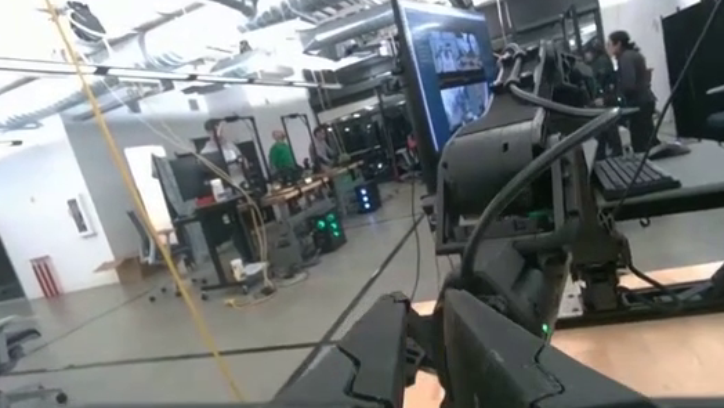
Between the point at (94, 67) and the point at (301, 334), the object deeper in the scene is the point at (94, 67).
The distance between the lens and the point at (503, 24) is 5.0 meters.
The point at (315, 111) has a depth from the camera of 5.7 meters.
